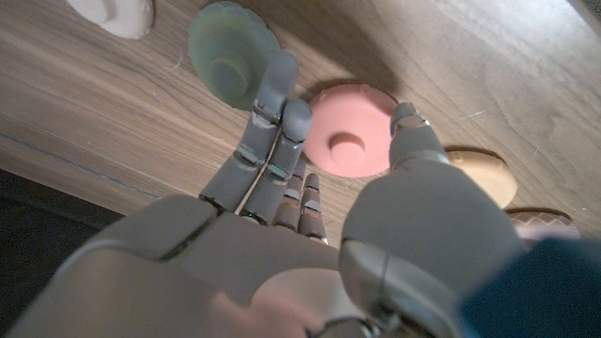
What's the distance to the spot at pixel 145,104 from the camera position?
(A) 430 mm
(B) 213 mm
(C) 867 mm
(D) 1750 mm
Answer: (B)
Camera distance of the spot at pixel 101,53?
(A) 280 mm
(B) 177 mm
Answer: (B)
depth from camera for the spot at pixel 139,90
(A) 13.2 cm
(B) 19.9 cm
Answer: (B)
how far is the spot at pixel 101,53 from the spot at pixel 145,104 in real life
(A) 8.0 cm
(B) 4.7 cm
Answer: (B)
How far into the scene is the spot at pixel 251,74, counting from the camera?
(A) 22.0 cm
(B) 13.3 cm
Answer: (B)
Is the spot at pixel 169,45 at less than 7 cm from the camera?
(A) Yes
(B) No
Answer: (B)
